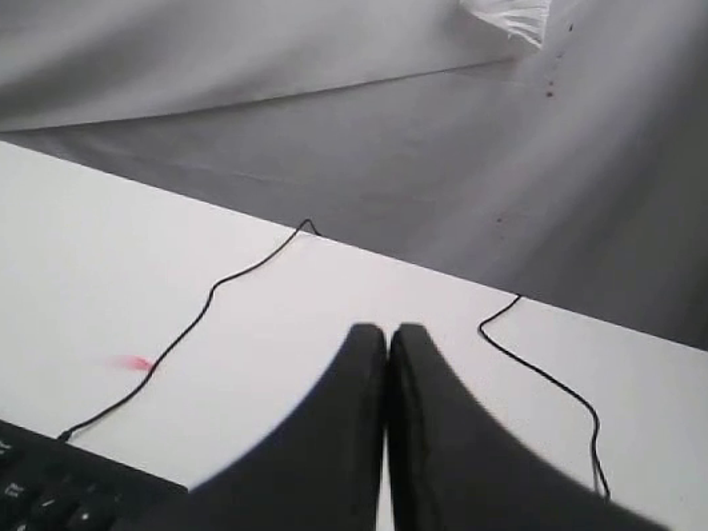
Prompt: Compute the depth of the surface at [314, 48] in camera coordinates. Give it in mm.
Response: 1096

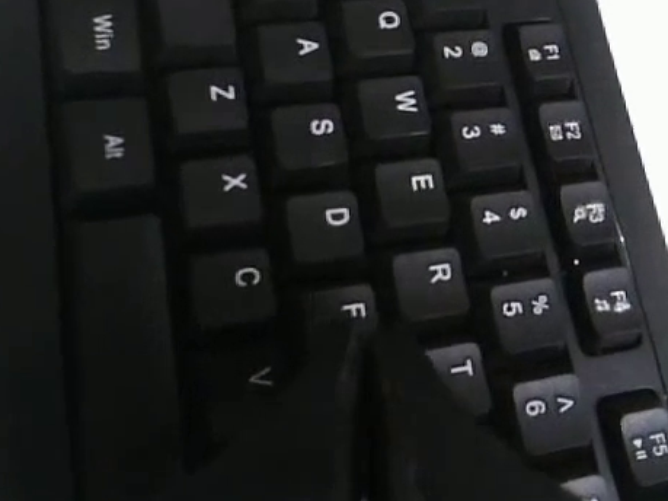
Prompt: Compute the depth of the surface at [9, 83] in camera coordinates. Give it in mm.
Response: 141

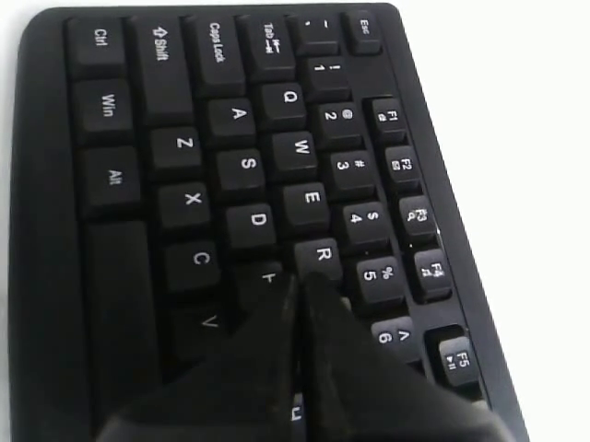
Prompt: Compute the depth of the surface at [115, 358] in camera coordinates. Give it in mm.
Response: 123

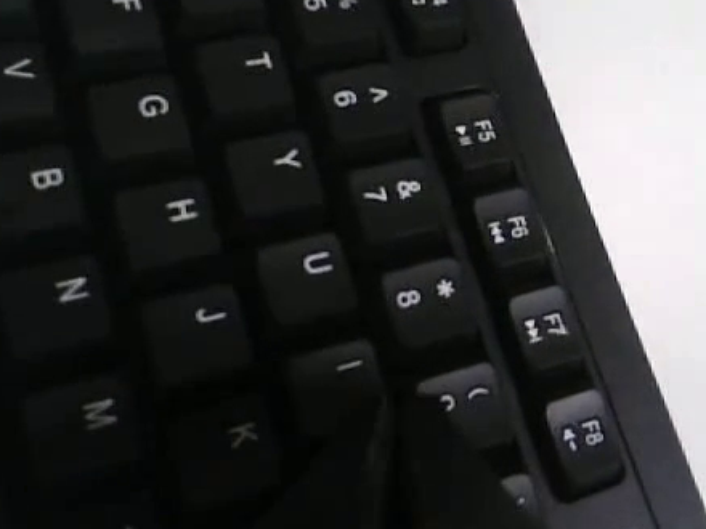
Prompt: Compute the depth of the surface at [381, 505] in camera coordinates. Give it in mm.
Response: 87

